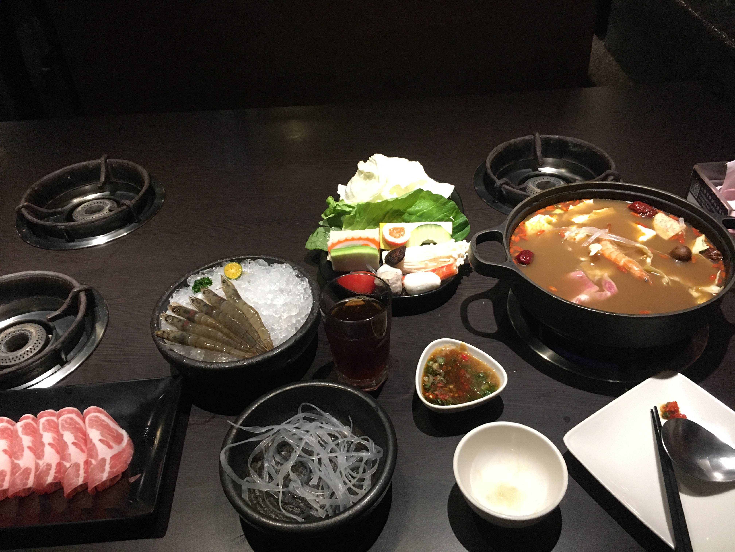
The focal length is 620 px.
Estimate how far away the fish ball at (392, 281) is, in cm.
77.9
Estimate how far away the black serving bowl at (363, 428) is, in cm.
59.2
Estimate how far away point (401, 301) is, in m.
0.79
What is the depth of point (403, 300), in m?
0.79
